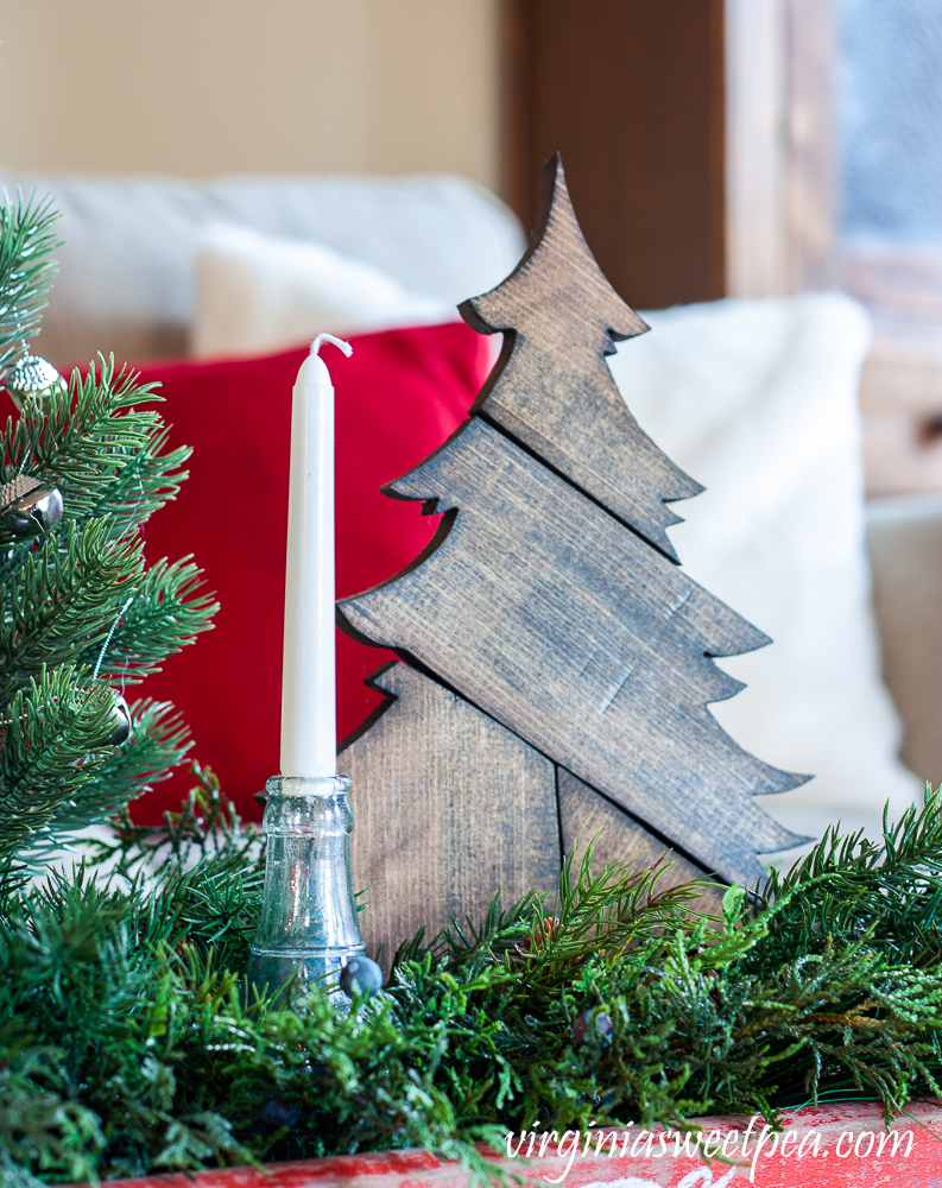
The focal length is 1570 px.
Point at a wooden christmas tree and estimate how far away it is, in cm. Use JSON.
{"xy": [552, 627], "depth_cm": 74.1}
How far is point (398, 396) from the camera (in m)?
1.007
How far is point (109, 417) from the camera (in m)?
0.690
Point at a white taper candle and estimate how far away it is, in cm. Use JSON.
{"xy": [310, 580], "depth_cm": 64.1}
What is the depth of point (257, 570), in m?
0.989
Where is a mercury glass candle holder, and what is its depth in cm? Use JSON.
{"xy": [305, 885], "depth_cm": 63.4}
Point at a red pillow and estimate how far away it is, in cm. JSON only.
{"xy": [253, 526], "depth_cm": 99.3}
